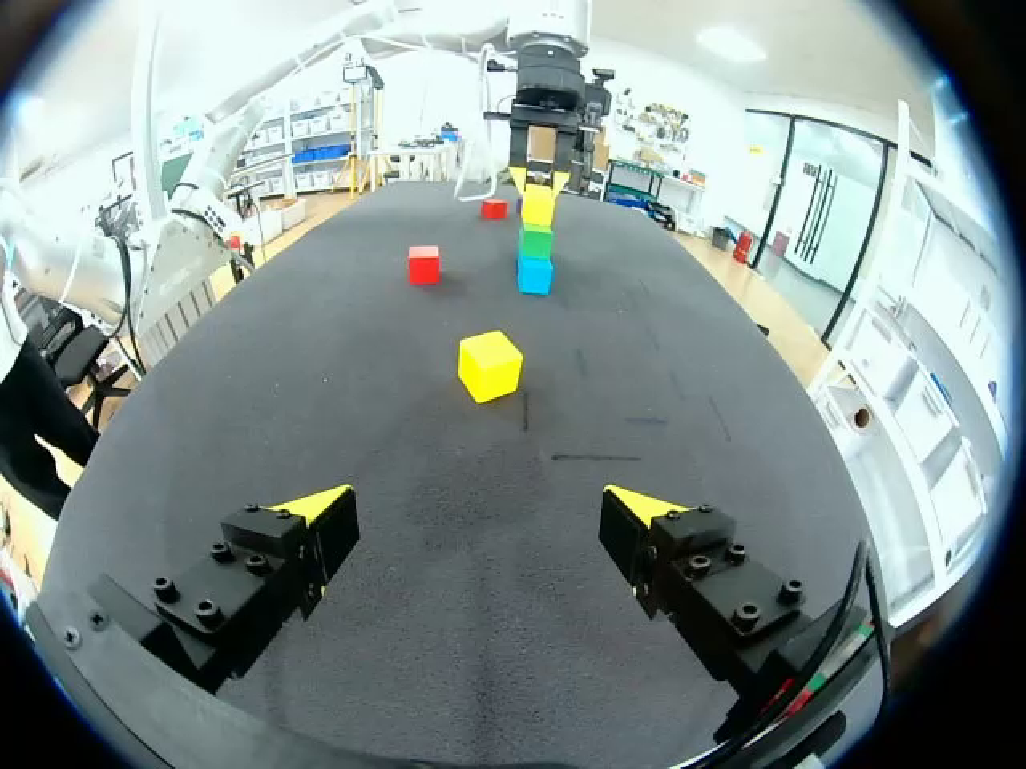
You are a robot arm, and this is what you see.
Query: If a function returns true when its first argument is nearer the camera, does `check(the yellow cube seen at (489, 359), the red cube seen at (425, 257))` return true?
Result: yes
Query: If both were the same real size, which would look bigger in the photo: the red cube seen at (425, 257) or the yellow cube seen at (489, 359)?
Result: the yellow cube
